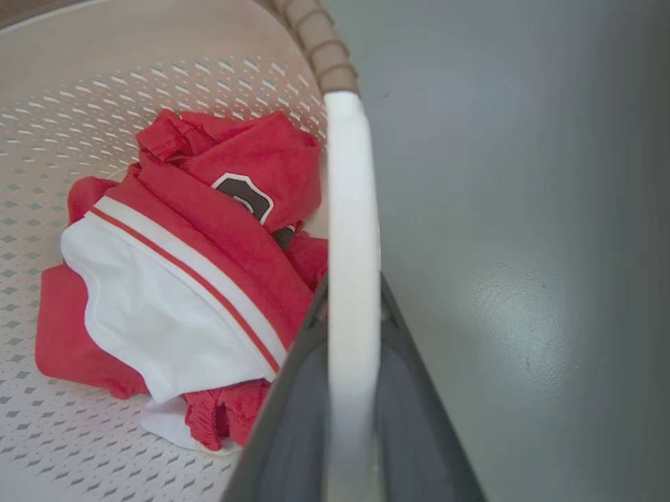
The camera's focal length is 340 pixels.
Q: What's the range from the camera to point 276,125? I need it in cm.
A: Around 19.2 cm
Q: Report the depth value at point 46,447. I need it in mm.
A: Around 195 mm
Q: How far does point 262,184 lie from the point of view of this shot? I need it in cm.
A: Around 19.6 cm
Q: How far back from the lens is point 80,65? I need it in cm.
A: Around 17.3 cm
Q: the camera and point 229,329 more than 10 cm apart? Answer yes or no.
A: Yes
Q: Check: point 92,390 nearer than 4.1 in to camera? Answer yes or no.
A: No
